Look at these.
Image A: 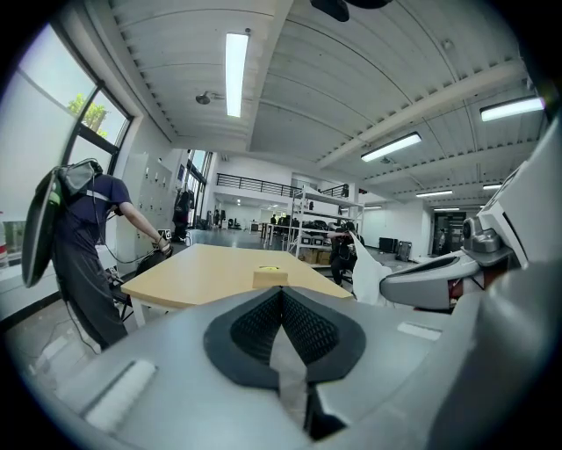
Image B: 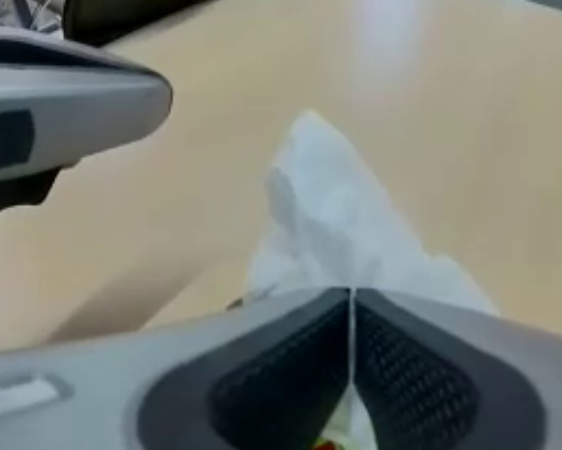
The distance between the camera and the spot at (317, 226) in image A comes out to 2.99 m.
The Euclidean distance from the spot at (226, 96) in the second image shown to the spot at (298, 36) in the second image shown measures 0.18 m.
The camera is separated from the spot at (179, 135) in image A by 2.21 m.
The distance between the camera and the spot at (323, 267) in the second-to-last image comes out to 3.06 m.
